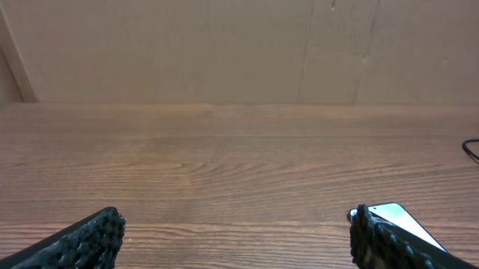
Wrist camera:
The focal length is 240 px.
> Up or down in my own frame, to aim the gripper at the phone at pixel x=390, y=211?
You'd move down.
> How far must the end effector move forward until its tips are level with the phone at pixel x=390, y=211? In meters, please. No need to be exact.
0.16 m in the pointing direction.
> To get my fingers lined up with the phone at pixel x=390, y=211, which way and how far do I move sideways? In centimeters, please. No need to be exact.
Approximately 19 cm right.
